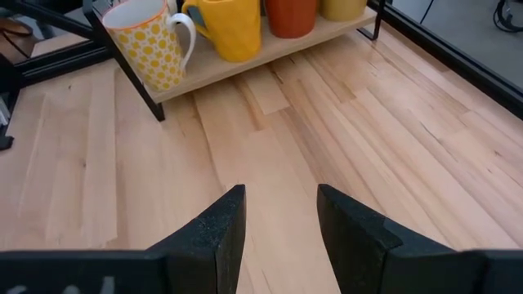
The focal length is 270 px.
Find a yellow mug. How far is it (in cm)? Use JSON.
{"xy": [225, 19], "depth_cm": 35.7}
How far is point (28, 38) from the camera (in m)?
1.090
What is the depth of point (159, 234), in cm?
31.6
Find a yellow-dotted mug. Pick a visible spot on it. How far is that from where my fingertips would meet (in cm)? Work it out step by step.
Where the fingertips would meet: at (285, 193), depth: about 10.9 cm
Yellow-dotted mug: at (157, 43), depth: about 33.5 cm
Forward = object depth - fingertip depth = 33.5 - 10.9 = 22.6 cm
Right of the fingertips: about -14.0 cm
Down from the fingertips: about -15.1 cm
Total distance = sqrt(forward^2 + right^2 + down^2) = sqrt(22.6^2 + (-14.0)^2 + (-15.1)^2) = 30.6 cm
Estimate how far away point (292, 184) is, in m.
0.331
